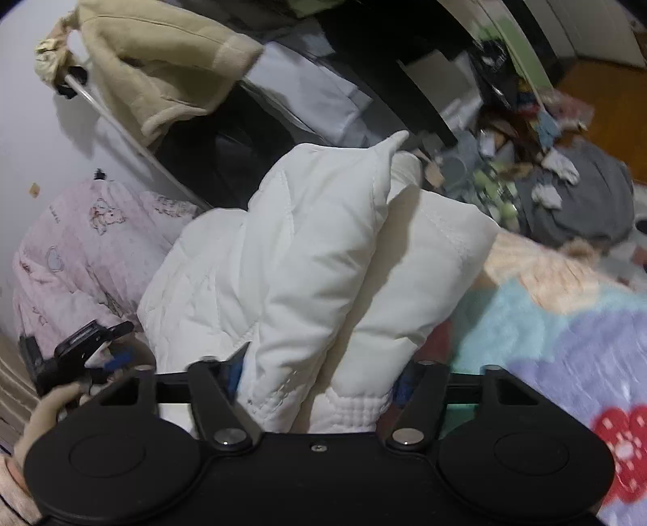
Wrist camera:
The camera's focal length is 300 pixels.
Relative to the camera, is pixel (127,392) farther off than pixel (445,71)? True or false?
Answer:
False
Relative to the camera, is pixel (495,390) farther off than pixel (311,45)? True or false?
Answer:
False
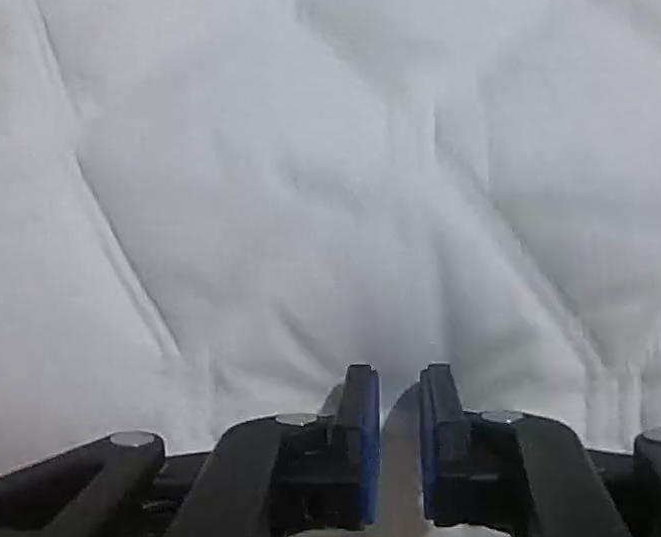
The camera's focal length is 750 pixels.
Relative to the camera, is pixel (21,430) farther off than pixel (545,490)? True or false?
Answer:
True
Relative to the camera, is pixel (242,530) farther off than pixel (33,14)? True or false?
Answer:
False
